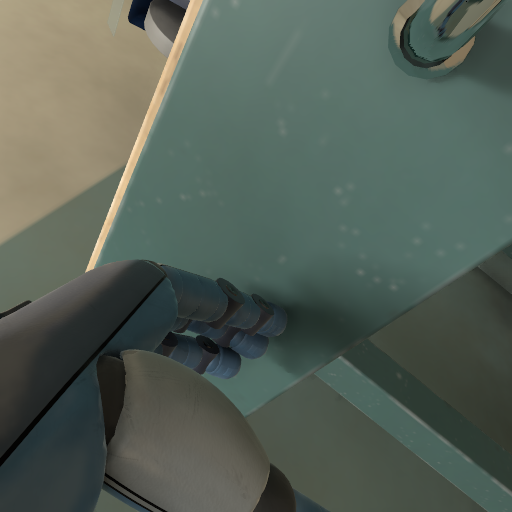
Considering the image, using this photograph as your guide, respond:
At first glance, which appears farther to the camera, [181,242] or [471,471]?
[471,471]

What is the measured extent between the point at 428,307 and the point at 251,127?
700mm

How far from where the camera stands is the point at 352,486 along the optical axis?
493 millimetres

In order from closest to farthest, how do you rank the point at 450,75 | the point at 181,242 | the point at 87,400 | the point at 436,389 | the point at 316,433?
the point at 87,400, the point at 450,75, the point at 181,242, the point at 316,433, the point at 436,389

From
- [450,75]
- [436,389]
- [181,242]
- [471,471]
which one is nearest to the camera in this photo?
[450,75]

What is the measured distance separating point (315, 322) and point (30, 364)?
133 millimetres

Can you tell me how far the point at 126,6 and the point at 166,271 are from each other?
894 mm

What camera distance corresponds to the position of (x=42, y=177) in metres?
0.53

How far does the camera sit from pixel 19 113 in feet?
1.85

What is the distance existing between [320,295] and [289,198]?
43 millimetres

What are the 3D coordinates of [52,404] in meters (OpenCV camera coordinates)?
(-0.029, 0.021, 0.063)

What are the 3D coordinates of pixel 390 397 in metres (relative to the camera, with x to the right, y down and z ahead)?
(0.124, 0.130, 0.403)

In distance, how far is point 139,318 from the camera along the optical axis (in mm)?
95

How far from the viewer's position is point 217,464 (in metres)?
0.08

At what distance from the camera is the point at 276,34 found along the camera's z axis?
12.5 centimetres

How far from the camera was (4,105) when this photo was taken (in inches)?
22.08

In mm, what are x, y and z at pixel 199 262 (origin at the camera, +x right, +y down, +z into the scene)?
(-25, 3, 193)

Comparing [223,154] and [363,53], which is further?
[223,154]

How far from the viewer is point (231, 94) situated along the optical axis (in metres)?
0.14

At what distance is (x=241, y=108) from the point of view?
14.3cm

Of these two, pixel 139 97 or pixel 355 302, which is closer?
pixel 355 302

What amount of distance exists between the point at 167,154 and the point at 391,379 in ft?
1.10

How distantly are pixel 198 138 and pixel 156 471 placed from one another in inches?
4.50
